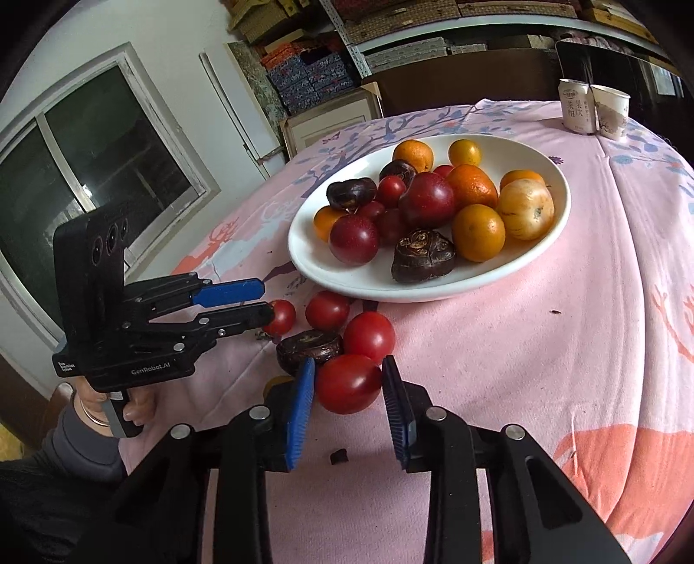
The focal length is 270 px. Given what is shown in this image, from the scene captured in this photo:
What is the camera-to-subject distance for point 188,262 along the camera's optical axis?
41.8 cm

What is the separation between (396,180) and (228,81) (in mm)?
1557

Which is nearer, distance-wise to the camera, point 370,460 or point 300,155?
point 370,460

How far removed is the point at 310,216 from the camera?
272 mm

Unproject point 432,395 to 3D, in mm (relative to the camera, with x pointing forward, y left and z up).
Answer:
(130, -44, -53)

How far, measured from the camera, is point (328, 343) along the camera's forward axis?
0.152m

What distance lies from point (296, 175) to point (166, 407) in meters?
0.475

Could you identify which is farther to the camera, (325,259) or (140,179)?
(140,179)

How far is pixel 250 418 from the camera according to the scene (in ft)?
0.245

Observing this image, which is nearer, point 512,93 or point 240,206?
point 240,206

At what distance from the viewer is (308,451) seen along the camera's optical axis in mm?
132

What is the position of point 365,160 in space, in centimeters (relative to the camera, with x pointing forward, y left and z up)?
(30.4, -2.0, 16.9)

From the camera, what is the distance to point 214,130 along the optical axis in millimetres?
1107

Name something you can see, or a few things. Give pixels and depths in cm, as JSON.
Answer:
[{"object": "dark fruit", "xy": [308, 347], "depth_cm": 15.2}, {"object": "white plate", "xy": [434, 291], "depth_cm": 13.3}, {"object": "dark crumb", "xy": [338, 456], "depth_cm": 12.4}, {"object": "larger red tomato", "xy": [349, 384], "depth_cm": 11.8}]

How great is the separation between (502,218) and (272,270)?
0.750 ft

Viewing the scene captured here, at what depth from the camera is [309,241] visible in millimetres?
243

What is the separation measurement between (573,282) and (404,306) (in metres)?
0.120

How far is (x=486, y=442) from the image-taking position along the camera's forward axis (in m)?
0.069
